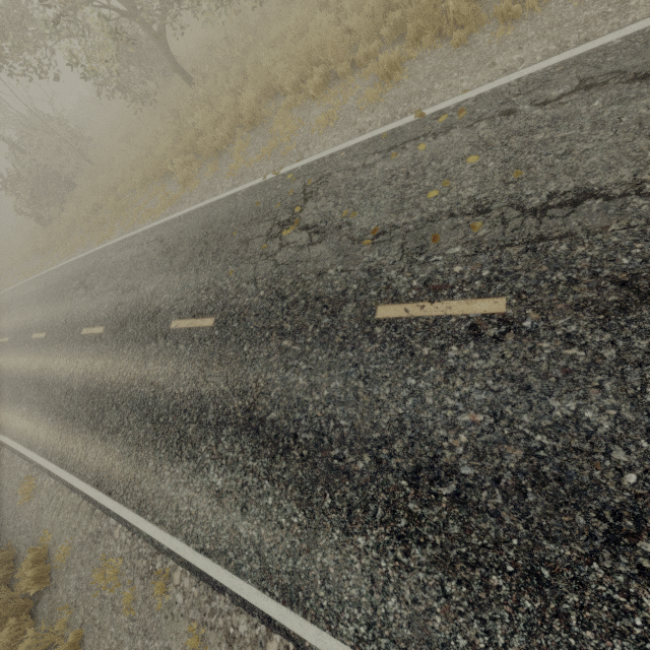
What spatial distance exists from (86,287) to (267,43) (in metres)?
10.4

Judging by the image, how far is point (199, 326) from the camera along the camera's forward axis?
6520 mm

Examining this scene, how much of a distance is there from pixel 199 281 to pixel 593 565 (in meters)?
7.30

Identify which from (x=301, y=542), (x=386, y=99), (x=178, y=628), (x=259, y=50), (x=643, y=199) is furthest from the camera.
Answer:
(x=259, y=50)

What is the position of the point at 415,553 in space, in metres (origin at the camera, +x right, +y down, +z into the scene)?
(0.88, 2.20, 3.13)

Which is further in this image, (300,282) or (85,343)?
(85,343)

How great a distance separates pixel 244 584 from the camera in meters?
4.07

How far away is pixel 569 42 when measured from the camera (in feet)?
14.8

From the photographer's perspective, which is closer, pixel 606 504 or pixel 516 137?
pixel 606 504

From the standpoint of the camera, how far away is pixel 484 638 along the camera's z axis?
2.67 meters

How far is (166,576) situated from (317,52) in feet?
37.0

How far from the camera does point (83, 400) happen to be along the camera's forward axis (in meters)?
8.29

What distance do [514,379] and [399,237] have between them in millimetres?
2397

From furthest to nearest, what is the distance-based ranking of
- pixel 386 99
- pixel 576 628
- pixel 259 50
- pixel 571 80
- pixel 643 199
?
pixel 259 50 > pixel 386 99 > pixel 571 80 > pixel 643 199 > pixel 576 628

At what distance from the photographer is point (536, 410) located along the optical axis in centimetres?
297

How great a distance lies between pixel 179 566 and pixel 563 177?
7286 millimetres

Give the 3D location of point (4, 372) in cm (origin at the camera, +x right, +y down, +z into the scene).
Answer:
(-1306, 193, 1325)

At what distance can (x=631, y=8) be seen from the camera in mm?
4188

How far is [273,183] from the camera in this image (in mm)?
7180

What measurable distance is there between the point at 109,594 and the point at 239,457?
3.71 metres

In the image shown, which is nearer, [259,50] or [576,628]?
[576,628]

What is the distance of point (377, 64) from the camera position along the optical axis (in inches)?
273

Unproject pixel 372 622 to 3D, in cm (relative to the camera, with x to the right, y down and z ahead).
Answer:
(46, 289, 316)
